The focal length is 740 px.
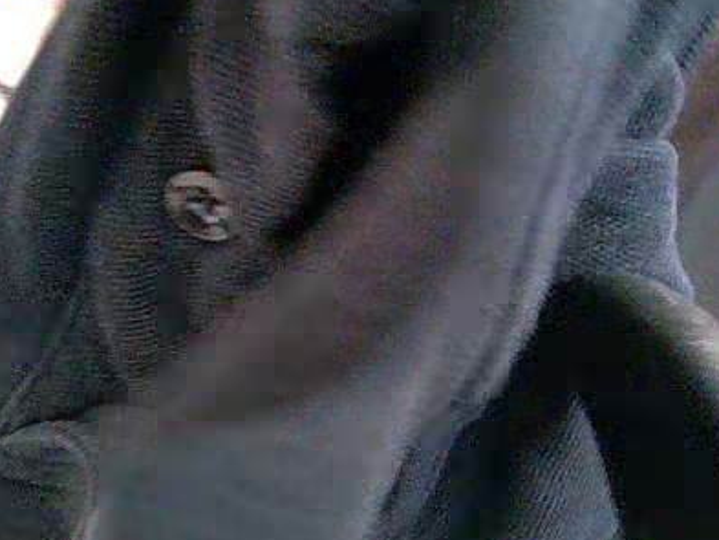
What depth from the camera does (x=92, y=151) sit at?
0.082 m

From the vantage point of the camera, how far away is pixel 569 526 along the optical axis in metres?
0.103

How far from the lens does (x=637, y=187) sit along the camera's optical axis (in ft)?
0.308

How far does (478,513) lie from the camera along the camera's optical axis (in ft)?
0.328

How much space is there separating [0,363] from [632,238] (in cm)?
8.5

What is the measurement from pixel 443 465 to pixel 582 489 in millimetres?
19

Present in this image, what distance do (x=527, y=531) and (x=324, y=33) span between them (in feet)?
0.232

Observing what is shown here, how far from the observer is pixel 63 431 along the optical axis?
0.095 metres

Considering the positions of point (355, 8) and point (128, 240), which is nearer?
point (355, 8)

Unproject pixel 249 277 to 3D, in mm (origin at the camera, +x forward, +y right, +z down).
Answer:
(79, -12, 1)

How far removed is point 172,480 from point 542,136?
44mm

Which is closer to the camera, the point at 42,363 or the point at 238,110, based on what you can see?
the point at 238,110

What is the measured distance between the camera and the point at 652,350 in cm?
7.8

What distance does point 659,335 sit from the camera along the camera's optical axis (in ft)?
0.259

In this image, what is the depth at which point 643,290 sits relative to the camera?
89mm

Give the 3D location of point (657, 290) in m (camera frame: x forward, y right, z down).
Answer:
(0.089, 0.035, 0.002)

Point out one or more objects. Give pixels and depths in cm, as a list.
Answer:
- button [196, 205]: 7.9 cm
